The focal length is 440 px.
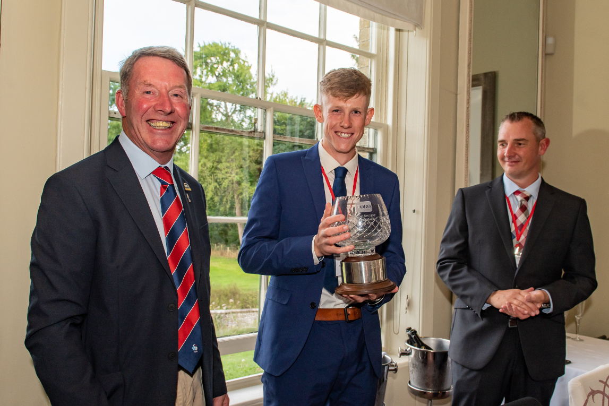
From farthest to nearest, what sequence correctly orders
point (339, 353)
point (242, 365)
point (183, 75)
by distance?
point (242, 365) > point (339, 353) > point (183, 75)

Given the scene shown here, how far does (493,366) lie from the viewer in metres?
2.11

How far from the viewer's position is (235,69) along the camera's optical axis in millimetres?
2213

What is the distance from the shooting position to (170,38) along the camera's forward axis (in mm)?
1999

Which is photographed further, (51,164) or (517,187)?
(517,187)

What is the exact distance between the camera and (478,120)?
10.4ft

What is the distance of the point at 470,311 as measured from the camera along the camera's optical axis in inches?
89.0

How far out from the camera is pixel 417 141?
111 inches

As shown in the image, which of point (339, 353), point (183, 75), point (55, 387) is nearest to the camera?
point (55, 387)

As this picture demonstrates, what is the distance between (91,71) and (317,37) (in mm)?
1372

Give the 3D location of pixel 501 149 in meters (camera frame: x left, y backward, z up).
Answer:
(-1.12, -2.51, 0.30)

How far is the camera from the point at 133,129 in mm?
1257

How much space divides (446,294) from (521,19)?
240 centimetres

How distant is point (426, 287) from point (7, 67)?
7.92 ft

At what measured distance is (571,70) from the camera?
3.91 metres

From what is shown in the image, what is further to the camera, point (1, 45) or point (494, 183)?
point (494, 183)

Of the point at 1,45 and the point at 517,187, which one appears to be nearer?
the point at 1,45

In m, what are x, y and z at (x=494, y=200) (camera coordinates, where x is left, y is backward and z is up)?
(-1.01, -2.36, 0.01)

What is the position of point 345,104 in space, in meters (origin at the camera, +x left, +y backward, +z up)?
(-0.15, -1.63, 0.36)

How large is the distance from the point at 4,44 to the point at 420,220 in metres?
2.27

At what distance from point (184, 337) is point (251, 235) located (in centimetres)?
46

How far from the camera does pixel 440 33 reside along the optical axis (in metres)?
2.89

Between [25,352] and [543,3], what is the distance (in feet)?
14.5
